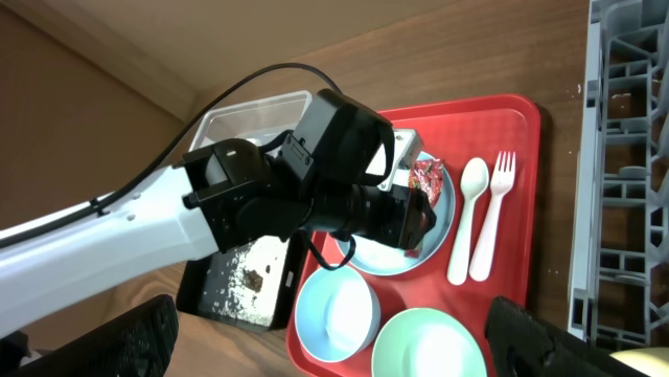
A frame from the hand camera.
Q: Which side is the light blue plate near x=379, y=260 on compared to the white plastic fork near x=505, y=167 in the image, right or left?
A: Left.
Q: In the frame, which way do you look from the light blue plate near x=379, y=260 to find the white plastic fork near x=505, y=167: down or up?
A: Up.
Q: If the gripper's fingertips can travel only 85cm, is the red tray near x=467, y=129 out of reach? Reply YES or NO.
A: NO.
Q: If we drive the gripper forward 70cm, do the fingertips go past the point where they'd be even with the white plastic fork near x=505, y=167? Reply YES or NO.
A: YES.
